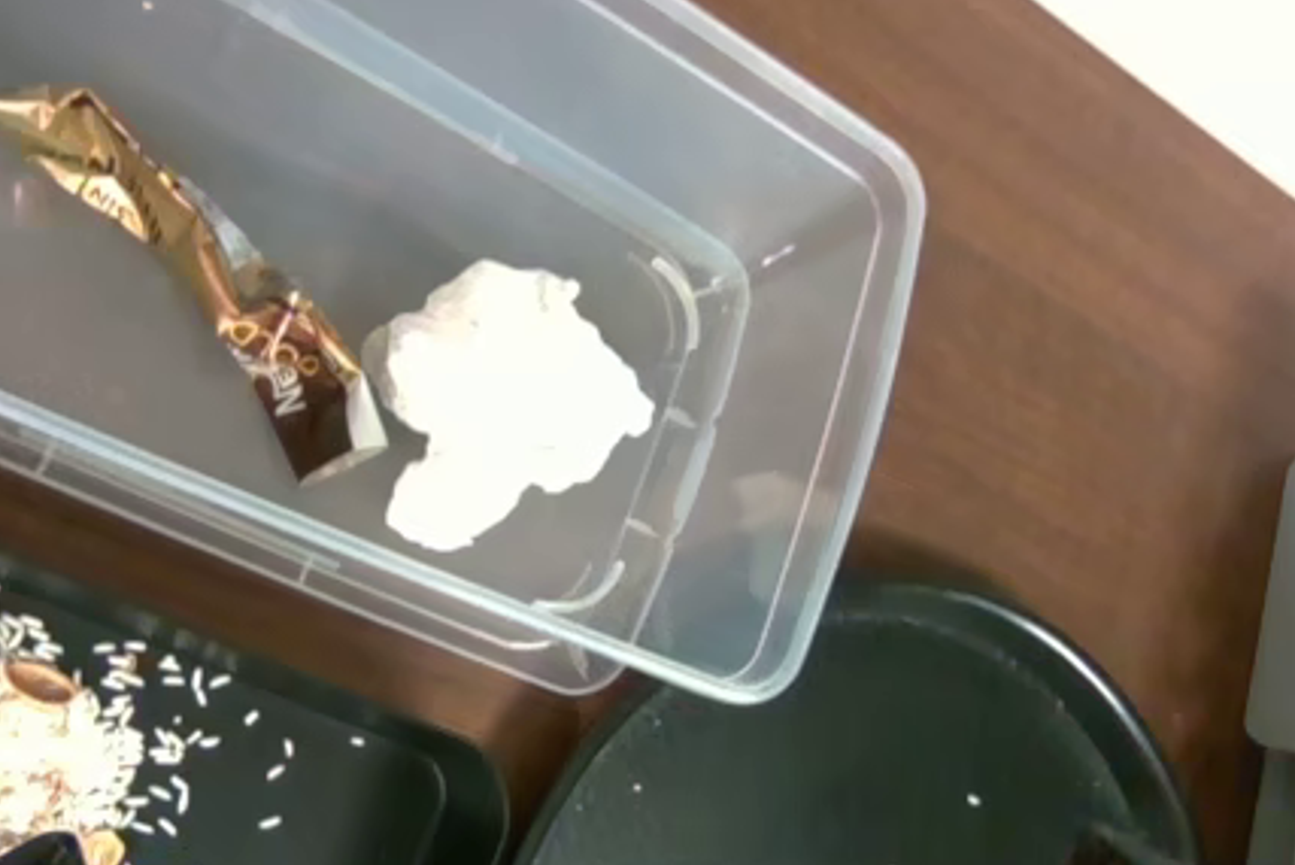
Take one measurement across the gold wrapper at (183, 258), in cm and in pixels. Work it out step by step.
Physical size ≈ 13.9 cm
Edges: (28, 90), (367, 457)
Apparent size = √((367 − 28)² + (457 − 90)²) = 500 px
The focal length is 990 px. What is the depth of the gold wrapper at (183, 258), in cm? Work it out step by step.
Depth = focal length × physical size / apparent size = 990 × 13.9 / 500 = 27.5 cm
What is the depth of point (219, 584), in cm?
32.1
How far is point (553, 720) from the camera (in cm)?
36.1
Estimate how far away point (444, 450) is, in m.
0.32
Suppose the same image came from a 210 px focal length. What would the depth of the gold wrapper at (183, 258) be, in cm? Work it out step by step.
Depth = focal length × physical size / apparent size = 210 × 13.9 / 500 = 5.8 cm
